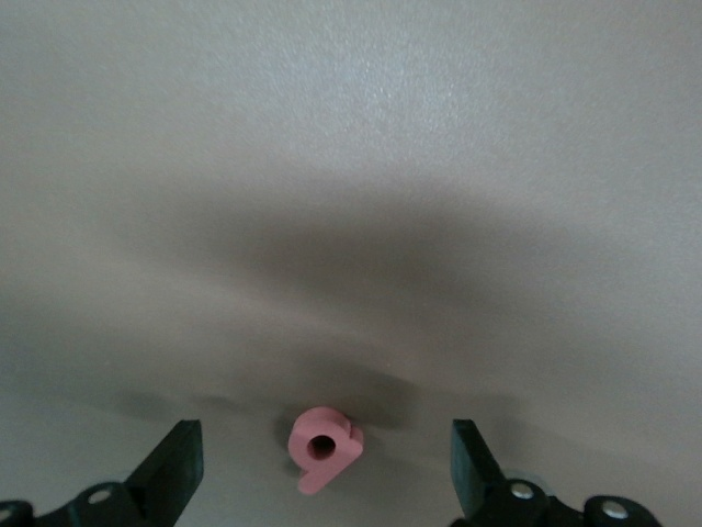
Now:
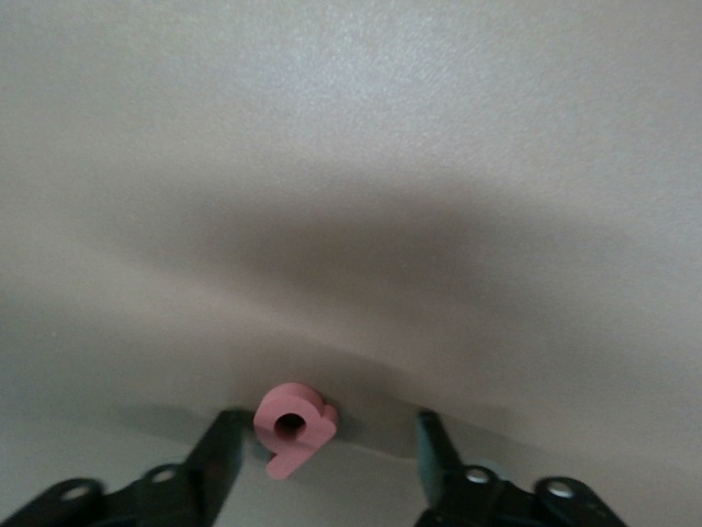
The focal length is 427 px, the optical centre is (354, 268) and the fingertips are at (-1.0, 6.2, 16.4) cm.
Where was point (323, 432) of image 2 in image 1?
[351, 452]
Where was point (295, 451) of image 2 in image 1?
[325, 469]
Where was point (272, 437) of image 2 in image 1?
[304, 456]
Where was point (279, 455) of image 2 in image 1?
[310, 472]
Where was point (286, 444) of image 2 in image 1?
[317, 462]
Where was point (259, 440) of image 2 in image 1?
[292, 459]
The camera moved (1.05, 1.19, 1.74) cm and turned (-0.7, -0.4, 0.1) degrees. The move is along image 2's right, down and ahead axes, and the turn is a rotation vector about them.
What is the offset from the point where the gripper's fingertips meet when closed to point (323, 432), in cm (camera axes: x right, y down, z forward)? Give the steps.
In image 1: (351, 452)
Lens distortion: small
With the camera's turn undone = (351, 452) rotated by (0.7, 0.4, -0.1) degrees = (354, 446)
Disparity in x = 354 − 323 = 31 px
Pixels from centre = 354 − 354 = 0 px
Depth = (focal length × move right − pixels from centre × move ahead) ÷ disparity = (427 × 1.05 − 0 × 1.74) ÷ 31 = (448.35 − 0) ÷ 31 = 448.35 ÷ 31 = 14.5 cm
Right of the camera = (x − centre x) × depth ÷ focal length = (323 − 354) × 14.5 ÷ 427 = -1.1 cm
Down from the camera = (y − centre y) × depth ÷ focal length = (432 − 268) × 14.5 ÷ 427 = 5.6 cm
Offset = (right, down, depth) − fingertips = (-1.1, 5.6, 14.5) − (-1.0, 6.2, 16.4) = (-0.1, -0.6, -1.9) cm
Between the fingers? yes
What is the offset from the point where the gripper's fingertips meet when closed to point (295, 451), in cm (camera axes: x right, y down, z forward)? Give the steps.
In image 1: (325, 469)
Lens distortion: small
With the camera's turn undone = (325, 469) rotated by (0.7, 0.4, -0.1) degrees = (328, 463)
Disparity in x = 328 − 295 = 33 px
Pixels from centre = 328 − 354 = -26 px
Depth = (focal length × move right − pixels from centre × move ahead) ÷ disparity = (427 × 1.05 − (-26) × 1.74) ÷ 33 = (448.35 − (-45.24)) ÷ 33 = 493.59 ÷ 33 = 15.0 cm
Right of the camera = (x − centre x) × depth ÷ focal length = (295 − 354) × 15.0 ÷ 427 = -2.1 cm
Down from the camera = (y − centre y) × depth ÷ focal length = (451 − 268) × 15.0 ÷ 427 = 6.4 cm
Offset = (right, down, depth) − fingertips = (-2.1, 6.4, 15.0) − (-1.0, 6.2, 16.4) = (-1.1, 0.2, -1.4) cm
Between the fingers? yes
